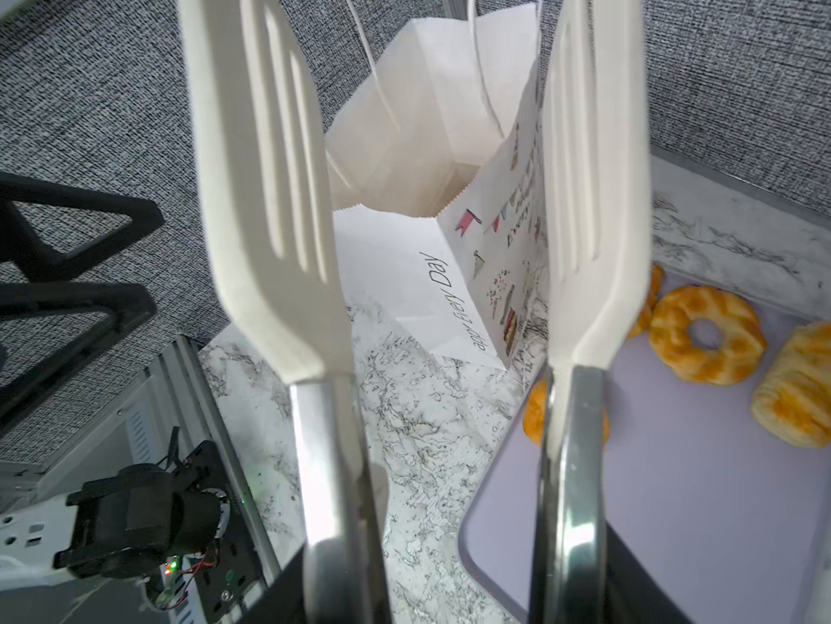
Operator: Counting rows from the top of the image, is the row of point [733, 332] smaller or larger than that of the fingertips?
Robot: smaller
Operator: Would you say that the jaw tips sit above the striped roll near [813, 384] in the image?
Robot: no
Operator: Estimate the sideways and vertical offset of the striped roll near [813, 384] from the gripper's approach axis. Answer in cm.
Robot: 30.4 cm to the right and 10.9 cm down
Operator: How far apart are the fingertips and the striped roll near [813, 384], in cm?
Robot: approx. 36.6 cm
